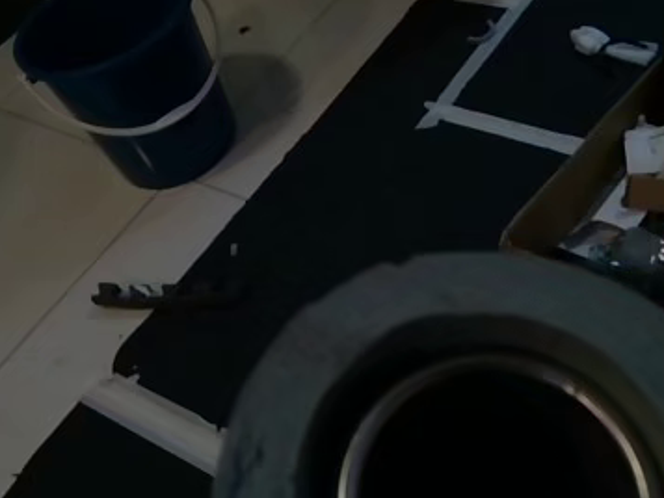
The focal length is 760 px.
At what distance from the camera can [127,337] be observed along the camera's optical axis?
1.09 meters

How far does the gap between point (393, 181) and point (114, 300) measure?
1.459 ft

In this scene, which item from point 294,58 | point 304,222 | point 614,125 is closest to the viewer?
point 614,125

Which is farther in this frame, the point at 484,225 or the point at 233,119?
the point at 233,119

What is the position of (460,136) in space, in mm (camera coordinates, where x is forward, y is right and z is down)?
(1170, 201, -175)

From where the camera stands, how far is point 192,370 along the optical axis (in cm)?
102.9

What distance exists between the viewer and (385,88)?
1.29 m

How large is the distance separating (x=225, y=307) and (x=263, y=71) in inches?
20.89

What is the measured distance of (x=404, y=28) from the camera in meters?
1.38

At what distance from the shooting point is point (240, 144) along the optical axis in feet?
4.26

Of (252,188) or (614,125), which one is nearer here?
(614,125)

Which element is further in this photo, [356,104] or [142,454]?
[356,104]

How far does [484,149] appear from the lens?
3.743 feet

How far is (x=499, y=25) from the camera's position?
131.4 cm

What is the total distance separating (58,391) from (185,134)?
424mm

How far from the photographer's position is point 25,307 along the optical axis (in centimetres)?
119.5

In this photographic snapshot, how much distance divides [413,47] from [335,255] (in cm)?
46.9

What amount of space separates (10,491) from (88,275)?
339mm

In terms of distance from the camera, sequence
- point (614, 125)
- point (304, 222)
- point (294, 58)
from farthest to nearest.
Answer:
point (294, 58) → point (304, 222) → point (614, 125)

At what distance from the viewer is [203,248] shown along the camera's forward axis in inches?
46.12

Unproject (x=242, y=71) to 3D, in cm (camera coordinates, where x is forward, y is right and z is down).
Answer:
(142.8, -16.7, -33.4)

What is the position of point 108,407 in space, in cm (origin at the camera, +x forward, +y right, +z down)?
(102.8, -29.5, 21.1)

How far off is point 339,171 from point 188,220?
0.25 m
